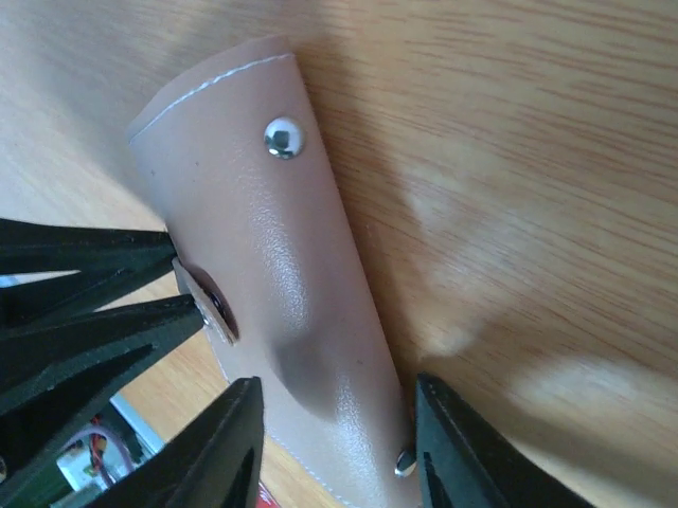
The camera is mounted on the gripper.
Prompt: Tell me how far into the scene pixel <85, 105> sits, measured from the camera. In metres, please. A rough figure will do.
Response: 0.15 meters

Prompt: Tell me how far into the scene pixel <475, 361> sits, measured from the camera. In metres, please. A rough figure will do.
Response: 0.08 meters

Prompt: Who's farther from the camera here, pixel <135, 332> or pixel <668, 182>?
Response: Pixel <135, 332>

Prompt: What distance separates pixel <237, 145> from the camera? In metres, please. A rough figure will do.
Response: 0.08 meters

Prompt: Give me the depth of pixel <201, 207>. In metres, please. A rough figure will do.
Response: 0.09 meters

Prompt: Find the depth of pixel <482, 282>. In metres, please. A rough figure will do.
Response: 0.07 meters

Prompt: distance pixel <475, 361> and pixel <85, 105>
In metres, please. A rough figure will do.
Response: 0.15 meters

